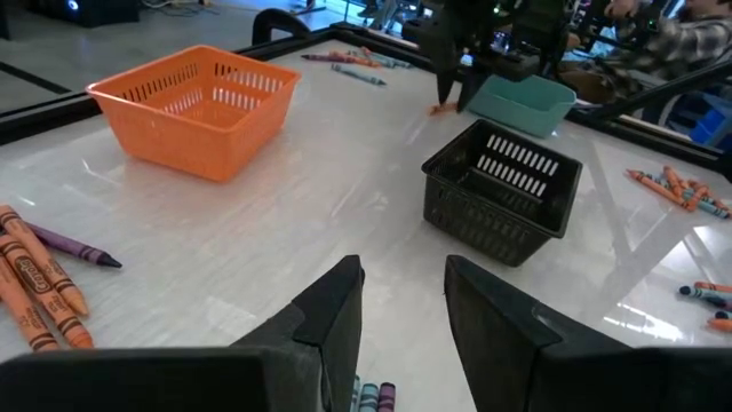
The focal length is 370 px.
Question: Which side, left or right, should the arm veer to deliberately nudge the purple crayon at 60,242?
Answer: Left

Question: With the gripper at the image centre, which of its sides is more likely to bump the orange crayon at 12,222, right or left?
Answer: Left

Question: A hand reaching in from which edge of the photo is more likely to knock the orange basket at 195,108, left or right?
Answer: Left

